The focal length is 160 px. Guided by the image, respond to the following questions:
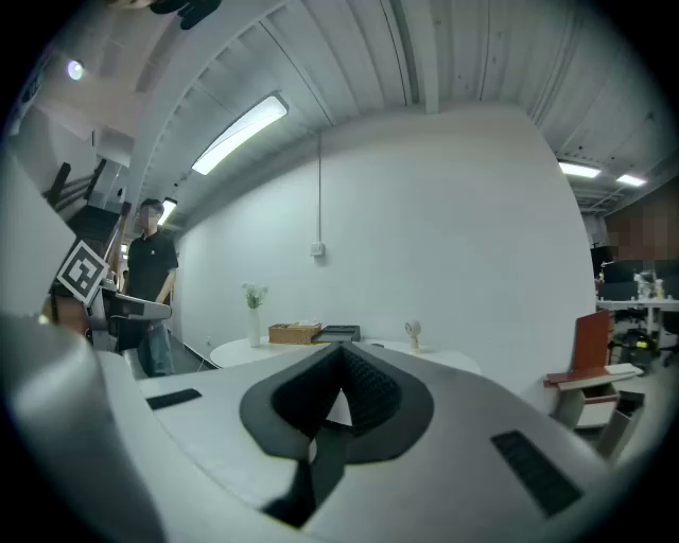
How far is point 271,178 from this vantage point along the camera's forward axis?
157.0 cm

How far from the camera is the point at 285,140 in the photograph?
58.81 inches

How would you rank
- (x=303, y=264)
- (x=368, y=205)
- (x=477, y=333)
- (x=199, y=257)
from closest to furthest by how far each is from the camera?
(x=477, y=333) < (x=368, y=205) < (x=303, y=264) < (x=199, y=257)

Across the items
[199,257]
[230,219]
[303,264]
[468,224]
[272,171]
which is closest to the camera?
[468,224]

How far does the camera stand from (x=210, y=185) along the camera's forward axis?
2118mm

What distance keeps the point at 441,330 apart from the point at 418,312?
0.164 meters

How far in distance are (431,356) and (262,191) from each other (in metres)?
2.035

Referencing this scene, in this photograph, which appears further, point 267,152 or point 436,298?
point 267,152

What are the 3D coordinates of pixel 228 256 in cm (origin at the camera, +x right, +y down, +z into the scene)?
(-134.6, -14.6, 170.5)

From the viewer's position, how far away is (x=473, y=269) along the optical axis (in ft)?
2.394

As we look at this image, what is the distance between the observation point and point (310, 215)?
123.4cm

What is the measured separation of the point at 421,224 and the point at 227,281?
6.558ft

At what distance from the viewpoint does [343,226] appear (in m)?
1.096

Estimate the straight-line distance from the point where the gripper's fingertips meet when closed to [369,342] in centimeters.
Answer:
84.7

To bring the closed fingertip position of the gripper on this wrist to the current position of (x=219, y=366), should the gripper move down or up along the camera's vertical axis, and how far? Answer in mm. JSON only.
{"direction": "down", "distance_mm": 358}

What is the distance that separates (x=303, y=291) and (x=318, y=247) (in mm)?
339

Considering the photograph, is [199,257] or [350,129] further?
[199,257]

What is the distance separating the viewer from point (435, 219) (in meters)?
0.850

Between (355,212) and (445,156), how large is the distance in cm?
75.1

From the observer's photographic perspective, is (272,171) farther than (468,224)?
Yes

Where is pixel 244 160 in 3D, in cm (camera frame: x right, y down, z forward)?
(-128.8, -144.9, 173.2)

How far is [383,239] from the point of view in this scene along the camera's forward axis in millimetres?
968

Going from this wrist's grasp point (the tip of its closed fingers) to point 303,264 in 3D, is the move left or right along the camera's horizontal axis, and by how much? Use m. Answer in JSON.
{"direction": "left", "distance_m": 0.268}

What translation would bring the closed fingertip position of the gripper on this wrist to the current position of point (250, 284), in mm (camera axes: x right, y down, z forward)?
(-466, 34, 677)

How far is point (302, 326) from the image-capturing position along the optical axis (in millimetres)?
913

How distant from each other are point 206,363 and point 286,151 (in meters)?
3.139

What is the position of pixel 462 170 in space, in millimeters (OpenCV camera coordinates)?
(790, -638, 798)
